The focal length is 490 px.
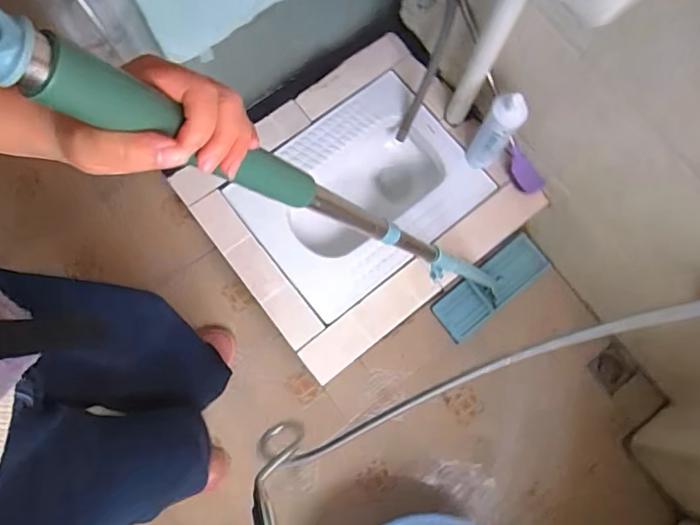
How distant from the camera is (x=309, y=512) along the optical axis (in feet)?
3.829

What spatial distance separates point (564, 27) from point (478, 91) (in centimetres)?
30.3

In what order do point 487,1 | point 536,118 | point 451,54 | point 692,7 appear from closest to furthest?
point 692,7, point 487,1, point 536,118, point 451,54

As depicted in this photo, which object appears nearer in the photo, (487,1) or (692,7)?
(692,7)

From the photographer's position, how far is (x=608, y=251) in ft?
3.878

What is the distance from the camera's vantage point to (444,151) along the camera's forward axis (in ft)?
4.190

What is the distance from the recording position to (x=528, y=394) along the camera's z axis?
4.260ft

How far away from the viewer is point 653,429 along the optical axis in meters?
1.234

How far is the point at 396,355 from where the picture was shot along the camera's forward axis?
4.243 ft

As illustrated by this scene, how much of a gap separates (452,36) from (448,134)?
0.236 meters

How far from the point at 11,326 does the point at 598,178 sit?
1.091 metres

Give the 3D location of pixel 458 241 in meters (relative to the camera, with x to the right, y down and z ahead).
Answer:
(0.256, -0.050, 1.145)

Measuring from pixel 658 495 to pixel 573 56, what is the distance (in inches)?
41.26

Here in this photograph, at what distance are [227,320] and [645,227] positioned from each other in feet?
3.366

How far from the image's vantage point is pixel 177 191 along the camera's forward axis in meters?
1.204

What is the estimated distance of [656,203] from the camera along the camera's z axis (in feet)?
3.404

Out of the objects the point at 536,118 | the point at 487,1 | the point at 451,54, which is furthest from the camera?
the point at 451,54

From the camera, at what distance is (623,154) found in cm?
99.7

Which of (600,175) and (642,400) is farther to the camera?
(642,400)

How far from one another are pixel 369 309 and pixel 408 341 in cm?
22.7

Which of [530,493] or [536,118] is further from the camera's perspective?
[530,493]

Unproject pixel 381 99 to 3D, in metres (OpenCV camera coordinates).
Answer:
(0.082, -0.418, 1.247)

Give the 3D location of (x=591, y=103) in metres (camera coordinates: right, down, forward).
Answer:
(0.464, -0.306, 0.936)
